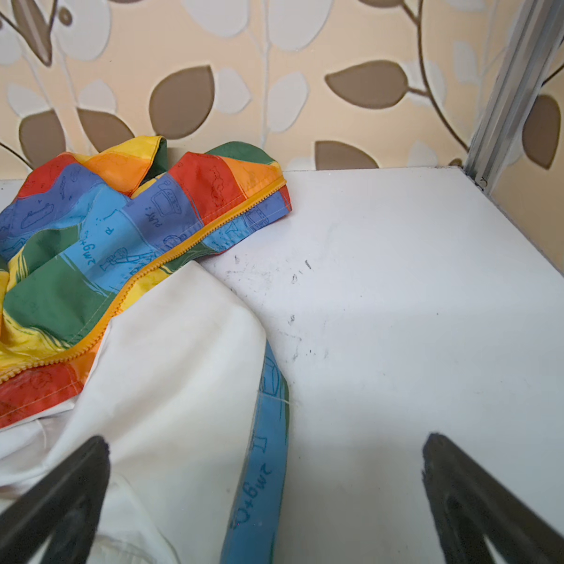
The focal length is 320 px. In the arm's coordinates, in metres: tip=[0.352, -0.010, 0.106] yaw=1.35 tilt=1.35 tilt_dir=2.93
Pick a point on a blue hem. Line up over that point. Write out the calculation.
Blue hem: pixel (262, 479)
Spot straight below the gripper: (266, 535)
Offset right in the image ≈ -0.002 m
Offset up in the image ≈ 0.021 m
Image right, in the arm's axes = (cos(yaw), sin(yaw)) = (cos(1.35), sin(1.35)) = (0.219, 0.976)
Image up, in the arm's axes = (-sin(yaw), cos(yaw)) = (-0.976, 0.219)
Move = offset right · image right + offset up · image up = -0.002 · (0.219, 0.976) + 0.021 · (-0.976, 0.219) = (-0.021, 0.003) m
New position = tip + move = (0.352, -0.010) + (-0.021, 0.003) = (0.331, -0.007) m
Distance to move = √((-0.021)² + 0.003²) = 0.021 m
Lined up already (within 0.02 m)? 0.021 ≥ 0.02, so no
